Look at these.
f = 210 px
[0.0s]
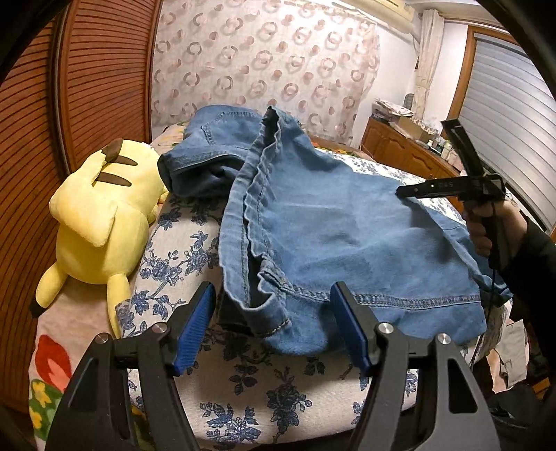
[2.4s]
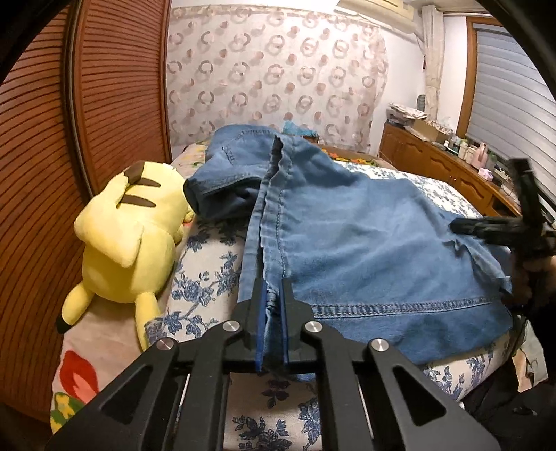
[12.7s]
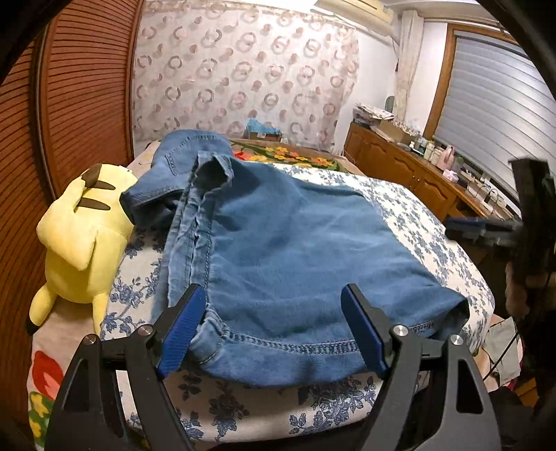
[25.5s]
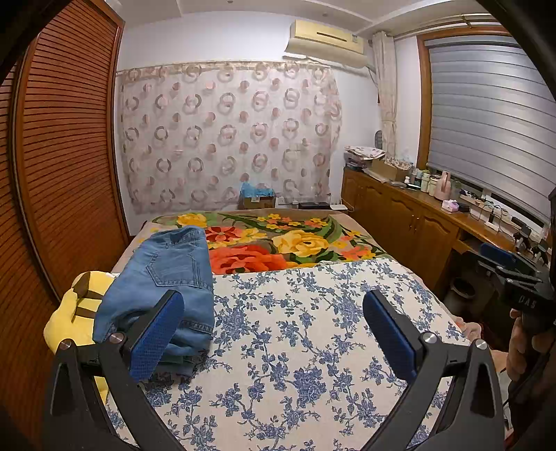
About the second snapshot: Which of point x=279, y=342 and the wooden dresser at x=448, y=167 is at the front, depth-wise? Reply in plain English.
In the comparison between point x=279, y=342 and the wooden dresser at x=448, y=167, the closer to the camera is point x=279, y=342.

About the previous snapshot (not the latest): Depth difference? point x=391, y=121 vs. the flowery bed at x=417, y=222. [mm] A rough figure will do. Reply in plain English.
The additional distance from the camera to point x=391, y=121, beyond the flowery bed at x=417, y=222, is 1266 millimeters.

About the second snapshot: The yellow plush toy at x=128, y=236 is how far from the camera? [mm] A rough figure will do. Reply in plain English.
The camera is separated from the yellow plush toy at x=128, y=236 by 324 millimeters.

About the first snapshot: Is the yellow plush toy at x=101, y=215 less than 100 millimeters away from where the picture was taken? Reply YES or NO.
NO

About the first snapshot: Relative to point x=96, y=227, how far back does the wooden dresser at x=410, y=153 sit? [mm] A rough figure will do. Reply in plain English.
How much farther the wooden dresser at x=410, y=153 is than point x=96, y=227 from the camera: 1195 millimeters.

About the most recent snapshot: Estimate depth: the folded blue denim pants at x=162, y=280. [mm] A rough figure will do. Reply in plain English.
Along the camera's viewing axis, the folded blue denim pants at x=162, y=280 is 282 millimeters out.

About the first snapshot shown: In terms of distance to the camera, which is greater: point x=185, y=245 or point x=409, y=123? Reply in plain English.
Between point x=185, y=245 and point x=409, y=123, the more distant from the lens is point x=409, y=123.

